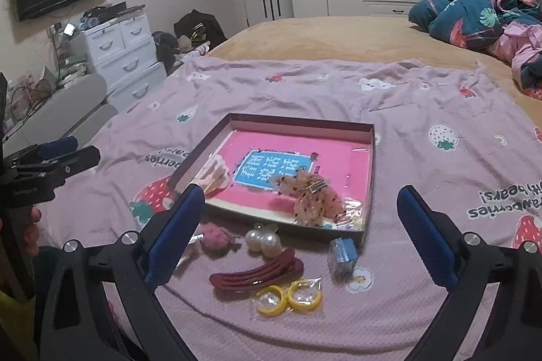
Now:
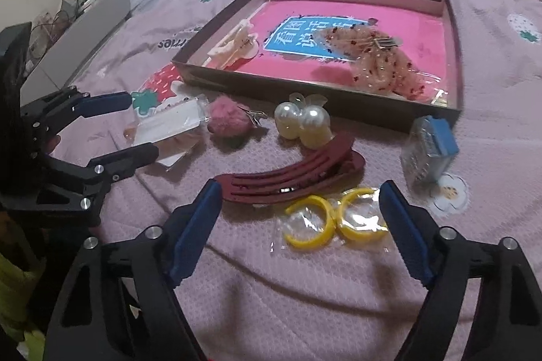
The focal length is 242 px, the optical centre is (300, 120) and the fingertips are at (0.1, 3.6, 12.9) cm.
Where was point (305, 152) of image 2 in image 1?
[266, 259]
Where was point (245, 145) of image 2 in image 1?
[227, 254]
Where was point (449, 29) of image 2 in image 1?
[371, 160]
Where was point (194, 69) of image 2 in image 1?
[182, 195]
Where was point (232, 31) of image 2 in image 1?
[209, 163]
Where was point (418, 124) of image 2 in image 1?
[333, 243]
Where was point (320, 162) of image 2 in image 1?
[276, 266]
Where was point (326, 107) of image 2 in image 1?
[278, 232]
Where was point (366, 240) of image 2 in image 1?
[306, 308]
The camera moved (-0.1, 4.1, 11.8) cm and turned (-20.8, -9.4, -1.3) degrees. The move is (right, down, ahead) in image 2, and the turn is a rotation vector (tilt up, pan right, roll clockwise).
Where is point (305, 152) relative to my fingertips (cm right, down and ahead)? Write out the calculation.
Match in image 1: (266, 259)
Lens distortion: too large to triangulate
Depth by eye ≈ 18.9 cm
Right of the camera = (x - centre x) × depth / focal length = (305 - 300) × 18.9 / 242 = 0.4 cm
Down from the camera = (y - centre y) × depth / focal length = (152 - 120) × 18.9 / 242 = 2.5 cm
Offset = (right, down, depth) - fingertips = (0.4, 2.5, 18.9) - (0.1, 3.6, 12.9) = (0.3, -1.1, 6.0) cm
Between the fingers? no
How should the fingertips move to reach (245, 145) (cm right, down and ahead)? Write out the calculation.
Match in image 1: (227, 254)
Lens distortion: too large to triangulate
Depth by eye ≈ 20.3 cm
Right of the camera = (x - centre x) × depth / focal length = (245 - 300) × 20.3 / 242 = -4.6 cm
Down from the camera = (y - centre y) × depth / focal length = (145 - 120) × 20.3 / 242 = 2.1 cm
Offset = (right, down, depth) - fingertips = (-4.6, 2.1, 20.3) - (0.1, 3.6, 12.9) = (-4.7, -1.5, 7.4) cm
Between the fingers? no
